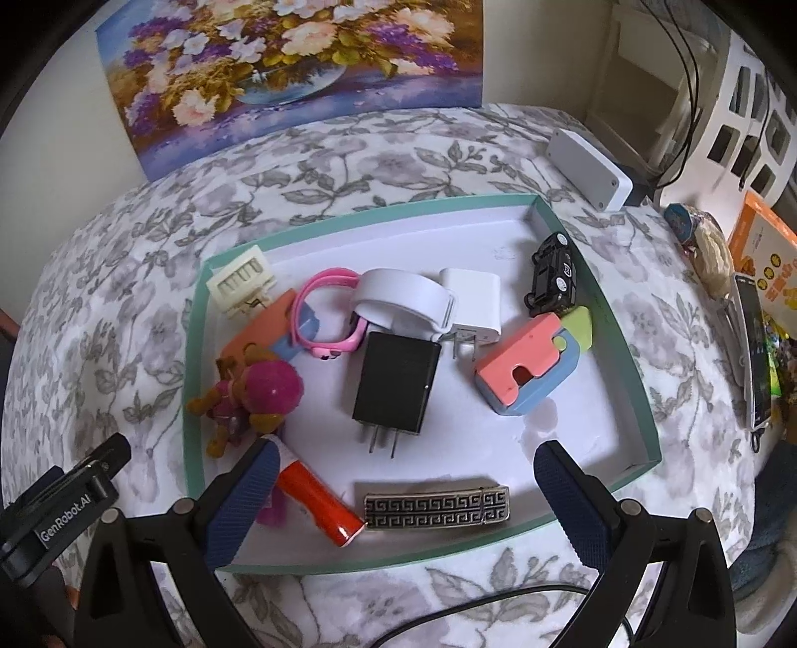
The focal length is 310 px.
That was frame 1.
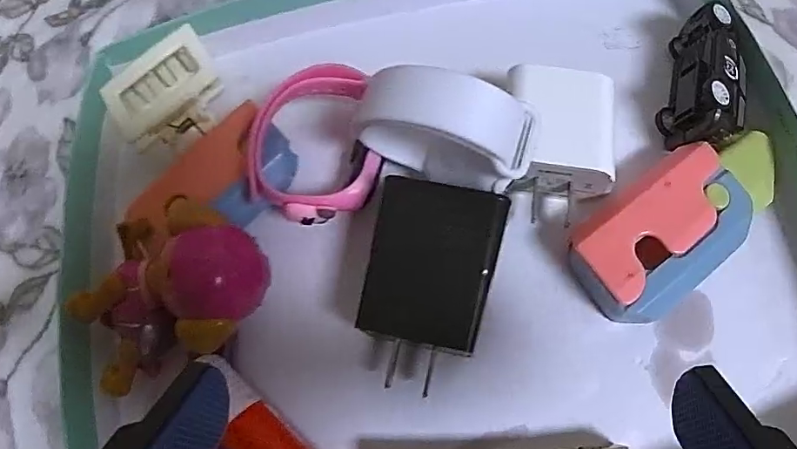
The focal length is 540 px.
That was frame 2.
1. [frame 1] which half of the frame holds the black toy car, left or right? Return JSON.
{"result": "right"}
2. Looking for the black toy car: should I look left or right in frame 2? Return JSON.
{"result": "right"}
